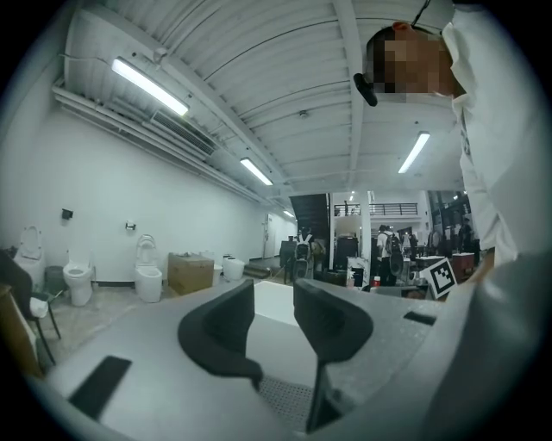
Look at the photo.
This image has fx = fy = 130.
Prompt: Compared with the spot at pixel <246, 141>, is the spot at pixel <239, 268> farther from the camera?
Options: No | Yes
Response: Yes

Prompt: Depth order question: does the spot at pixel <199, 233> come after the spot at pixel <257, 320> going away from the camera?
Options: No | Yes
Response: Yes

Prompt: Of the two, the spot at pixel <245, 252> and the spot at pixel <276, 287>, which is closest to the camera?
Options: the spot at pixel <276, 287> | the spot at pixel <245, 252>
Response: the spot at pixel <276, 287>

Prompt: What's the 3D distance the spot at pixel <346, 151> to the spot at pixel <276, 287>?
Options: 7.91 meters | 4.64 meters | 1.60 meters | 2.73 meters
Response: 2.73 meters

